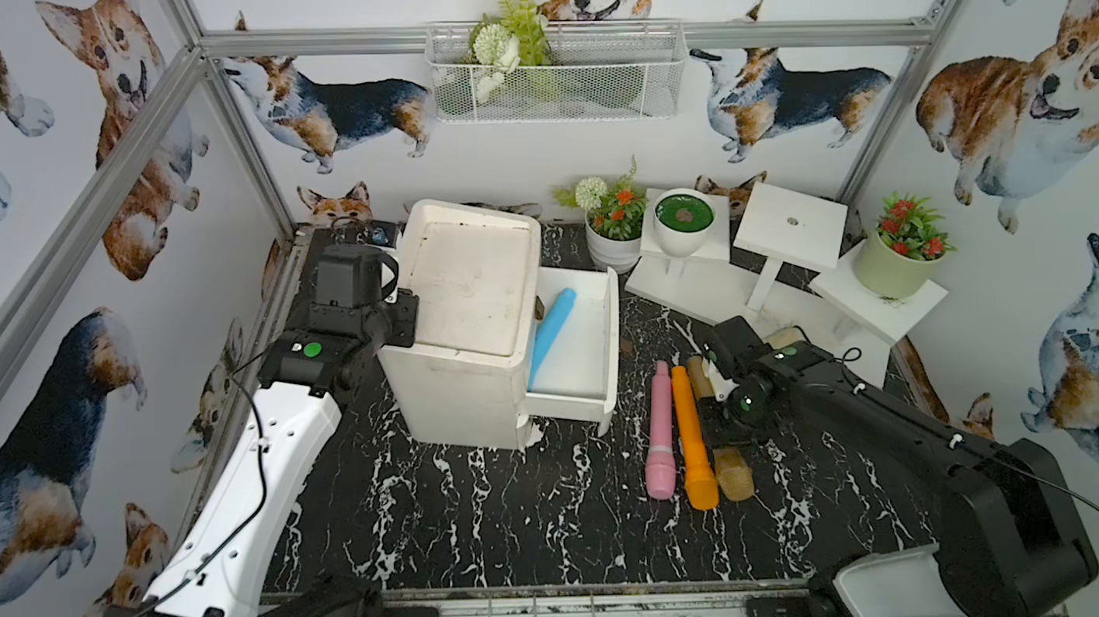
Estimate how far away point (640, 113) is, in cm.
92.4
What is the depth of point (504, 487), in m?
0.886
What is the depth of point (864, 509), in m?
0.861
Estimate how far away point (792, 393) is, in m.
0.617
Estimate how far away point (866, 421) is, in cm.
53.7
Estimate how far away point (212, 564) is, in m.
0.407
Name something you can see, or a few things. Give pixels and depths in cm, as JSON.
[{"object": "green fern with white flower", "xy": [497, 52], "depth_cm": 83.5}, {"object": "white cup green inside", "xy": [683, 219], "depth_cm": 92.5}, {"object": "green pot red flowers", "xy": [893, 262], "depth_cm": 84.5}]
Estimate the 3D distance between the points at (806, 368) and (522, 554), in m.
0.479
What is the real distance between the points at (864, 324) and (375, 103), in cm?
89.6
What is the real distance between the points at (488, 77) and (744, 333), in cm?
51.5
